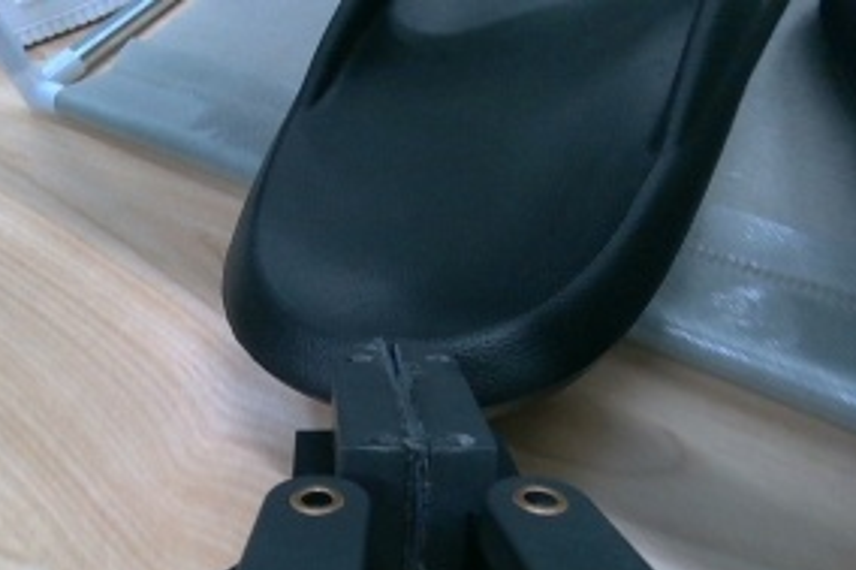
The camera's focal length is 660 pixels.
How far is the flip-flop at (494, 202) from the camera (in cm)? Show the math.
Real size ≈ 9.0 cm
Endpoints: (248, 202), (697, 202)
Size in the image = 697 - 248 = 449 px
Depth = focal length · real size / size in the image = 660 · 9.0 / 449 = 13.2 cm
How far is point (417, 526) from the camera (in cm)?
7.8
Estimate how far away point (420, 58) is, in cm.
16.2
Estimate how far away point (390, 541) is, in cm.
7.9
